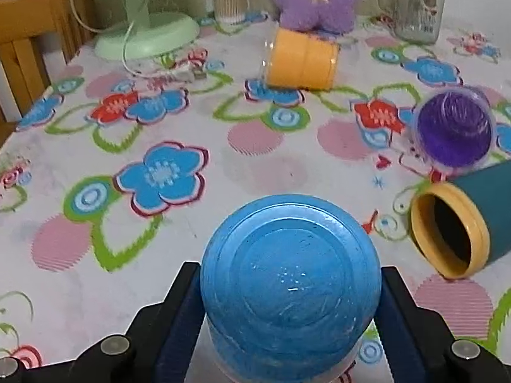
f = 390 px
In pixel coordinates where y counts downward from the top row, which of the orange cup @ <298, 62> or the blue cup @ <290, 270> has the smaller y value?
the orange cup
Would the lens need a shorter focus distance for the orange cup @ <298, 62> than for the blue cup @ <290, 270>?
no
